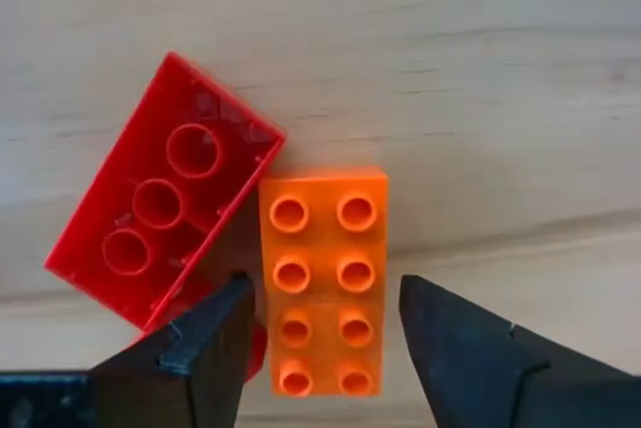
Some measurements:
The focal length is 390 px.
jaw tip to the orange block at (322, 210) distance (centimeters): 3
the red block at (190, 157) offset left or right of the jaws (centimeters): 4 left
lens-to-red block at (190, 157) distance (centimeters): 10
